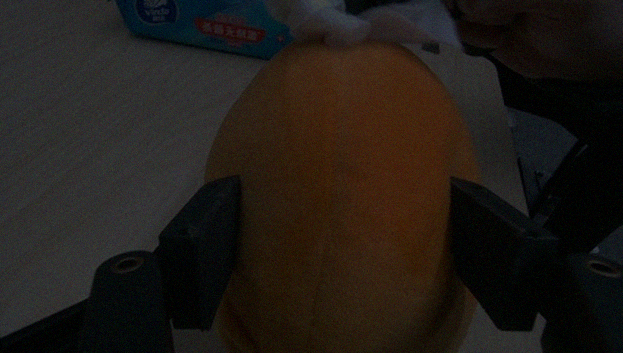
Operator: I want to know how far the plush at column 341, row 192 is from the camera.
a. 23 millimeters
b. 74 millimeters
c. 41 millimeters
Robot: b.
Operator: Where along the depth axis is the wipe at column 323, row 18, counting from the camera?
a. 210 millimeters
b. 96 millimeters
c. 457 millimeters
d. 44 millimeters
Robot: b.
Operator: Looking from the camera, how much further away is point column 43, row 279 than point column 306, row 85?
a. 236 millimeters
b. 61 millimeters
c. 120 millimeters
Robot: b.
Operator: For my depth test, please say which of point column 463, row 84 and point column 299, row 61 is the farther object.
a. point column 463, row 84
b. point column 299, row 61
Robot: a.
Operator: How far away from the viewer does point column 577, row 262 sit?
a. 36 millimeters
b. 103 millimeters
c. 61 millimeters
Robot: c.
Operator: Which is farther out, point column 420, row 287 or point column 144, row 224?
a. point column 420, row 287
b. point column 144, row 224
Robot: b.
